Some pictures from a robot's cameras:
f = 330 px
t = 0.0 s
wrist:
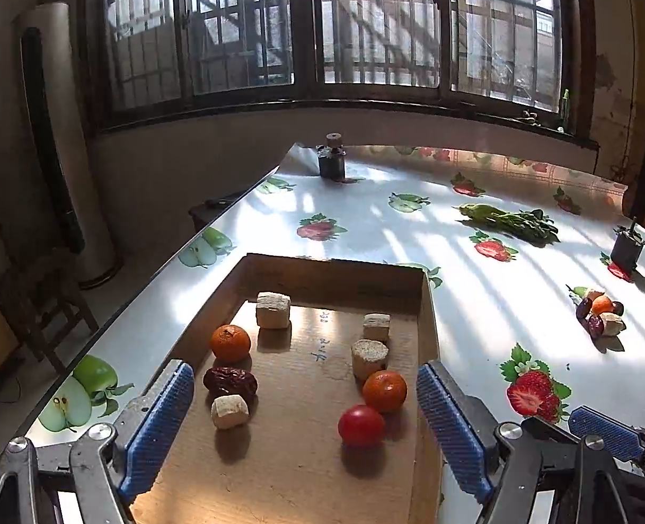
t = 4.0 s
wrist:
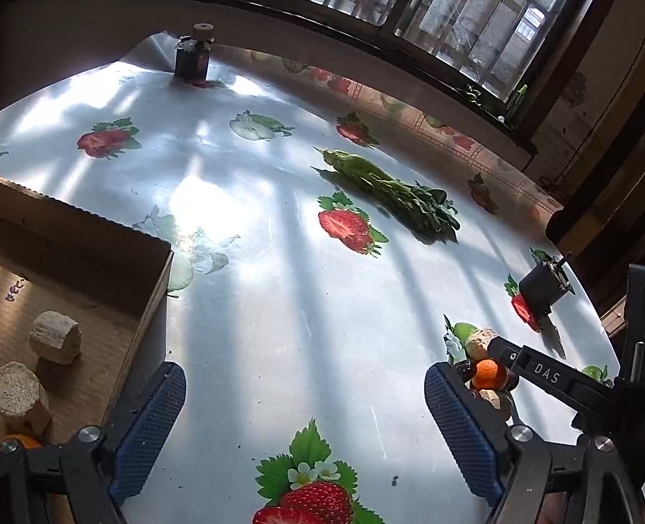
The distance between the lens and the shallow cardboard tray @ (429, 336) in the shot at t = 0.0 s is 266 mm.
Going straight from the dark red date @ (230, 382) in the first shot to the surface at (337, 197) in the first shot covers 445 mm.
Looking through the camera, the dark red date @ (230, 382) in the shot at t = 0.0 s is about 229 mm away.
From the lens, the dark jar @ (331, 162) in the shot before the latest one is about 680 mm away.
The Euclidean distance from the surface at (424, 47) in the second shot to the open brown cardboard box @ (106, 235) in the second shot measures 1313 mm.
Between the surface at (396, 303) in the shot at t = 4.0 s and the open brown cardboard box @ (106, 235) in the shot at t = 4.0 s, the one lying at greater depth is the surface at (396, 303) in the shot at t = 4.0 s.
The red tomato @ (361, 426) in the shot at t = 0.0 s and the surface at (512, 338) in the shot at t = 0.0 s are 198 mm apart.
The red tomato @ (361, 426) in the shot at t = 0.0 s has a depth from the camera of 195 mm.
